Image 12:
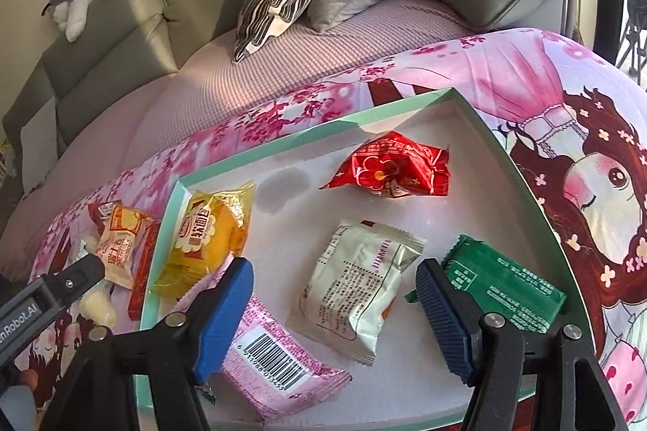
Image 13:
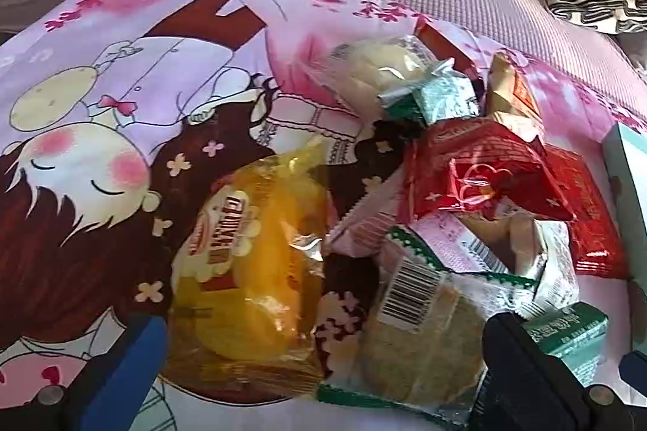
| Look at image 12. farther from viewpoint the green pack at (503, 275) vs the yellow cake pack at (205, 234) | The yellow cake pack. |
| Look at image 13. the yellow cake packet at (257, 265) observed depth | 124 millimeters. |
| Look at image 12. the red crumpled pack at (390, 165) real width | 46 millimeters. |
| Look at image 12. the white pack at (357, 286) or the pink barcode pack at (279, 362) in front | The pink barcode pack. |
